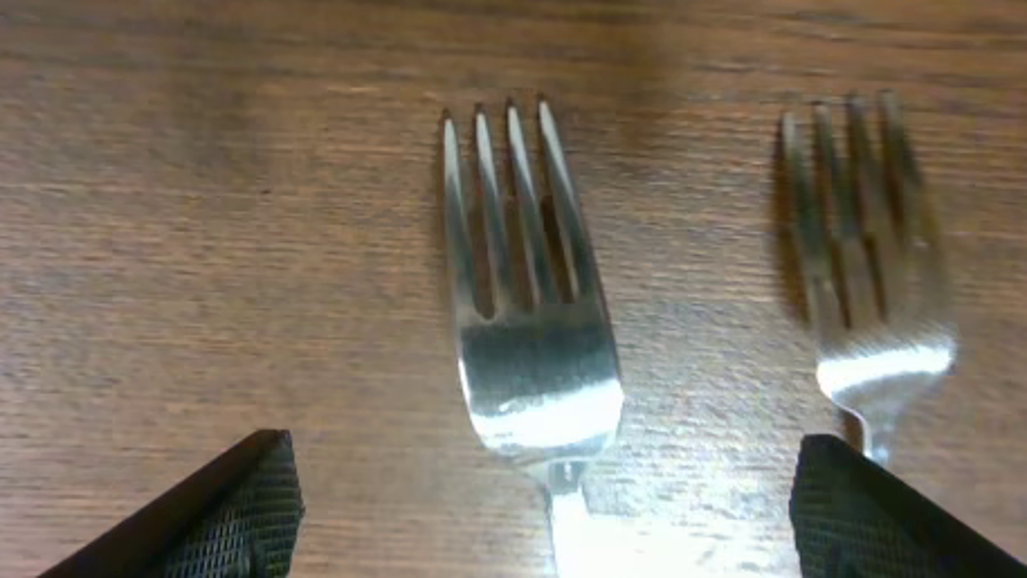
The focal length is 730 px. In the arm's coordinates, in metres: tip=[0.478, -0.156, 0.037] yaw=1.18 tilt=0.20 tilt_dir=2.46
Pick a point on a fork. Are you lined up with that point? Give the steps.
Fork: at (535, 349)
Spot straight below the gripper: (527, 377)
Offset right in the image ≈ 0.001 m
Offset up in the image ≈ 0.005 m
Image right, in the arm's axes = (cos(yaw), sin(yaw)) = (cos(1.18), sin(1.18)) = (0.381, 0.925)
Image up, in the arm's axes = (-sin(yaw), cos(yaw)) = (-0.925, 0.381)
Move = offset right × image right + offset up × image up = 0.001 × (0.381, 0.925) + 0.005 × (-0.925, 0.381) = (-0.004, 0.003) m
Goal = tip + move = (0.478, -0.156) + (-0.004, 0.003) = (0.474, -0.153) m
Length of the move = √((-0.004)² + 0.003²) = 0.005 m
Lined up (within 0.02 m)? 0.005 < 0.02, so yes
